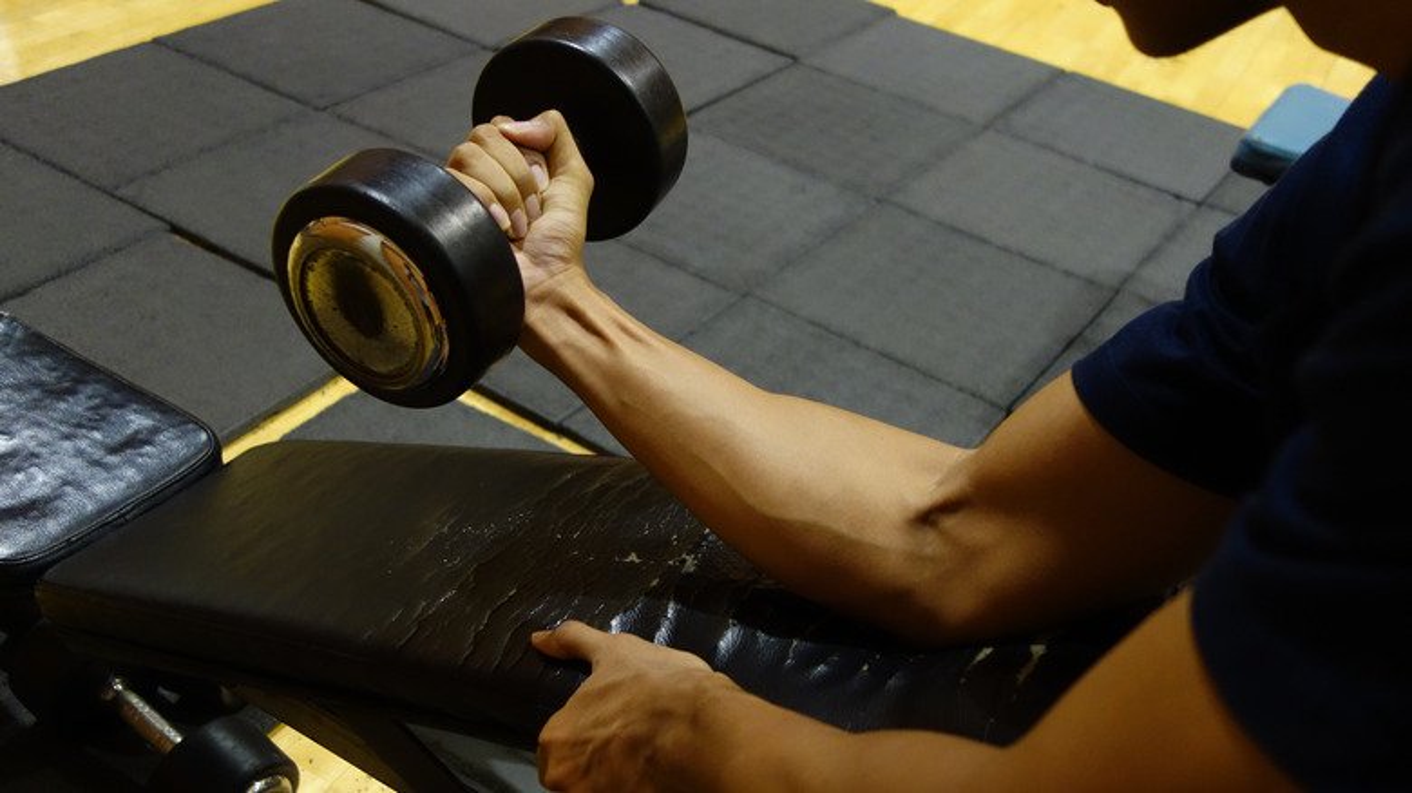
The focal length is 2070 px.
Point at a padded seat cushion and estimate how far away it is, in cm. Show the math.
Position in the image: (493, 578)
Edges: (67, 560), (1090, 659)
Size in the image = √((1090 - 67)² + (659 - 560)²) = 1028 px
Actual size ≈ 57.8 cm
Depth = focal length · actual size / size in the image = 2070 · 57.8 / 1028 = 116.4 cm
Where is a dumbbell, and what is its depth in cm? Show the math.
Position in the image: (442, 243)
Edges: (315, 348), (659, 62)
Size in the image = √((659 - 315)² + (348 - 62)²) = 447 px
Actual size ≈ 25.5 cm
Depth = focal length · actual size / size in the image = 2070 · 25.5 / 447 = 118.1 cm
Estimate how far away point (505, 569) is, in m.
1.174
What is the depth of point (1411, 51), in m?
0.859
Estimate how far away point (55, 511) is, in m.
1.255
